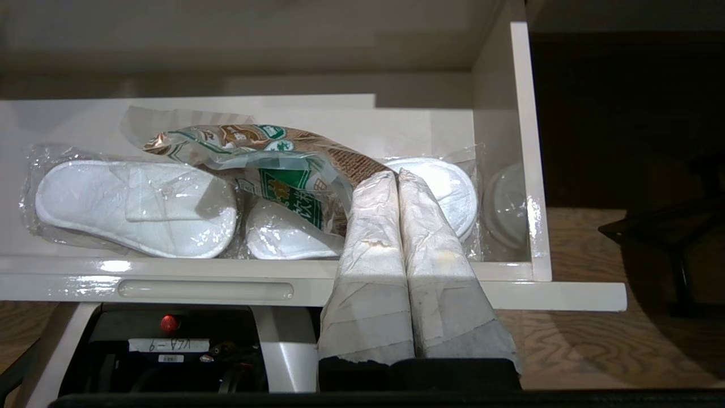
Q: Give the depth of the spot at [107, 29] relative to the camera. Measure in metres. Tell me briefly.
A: The estimated depth of the spot at [107, 29] from the camera is 0.419 m.
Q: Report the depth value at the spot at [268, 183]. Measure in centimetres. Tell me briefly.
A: From where the picture was taken, the spot at [268, 183] is about 30.3 cm away.
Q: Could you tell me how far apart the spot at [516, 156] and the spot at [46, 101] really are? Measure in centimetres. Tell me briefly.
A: distance from the spot at [516, 156] to the spot at [46, 101] is roughly 60.2 cm
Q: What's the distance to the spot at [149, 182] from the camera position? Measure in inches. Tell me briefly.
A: The estimated depth of the spot at [149, 182] from the camera is 17.1 in.
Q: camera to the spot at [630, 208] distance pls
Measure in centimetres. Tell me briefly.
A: Looking through the camera, the spot at [630, 208] is about 83.4 cm away.
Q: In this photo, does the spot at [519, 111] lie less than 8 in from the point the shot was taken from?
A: no
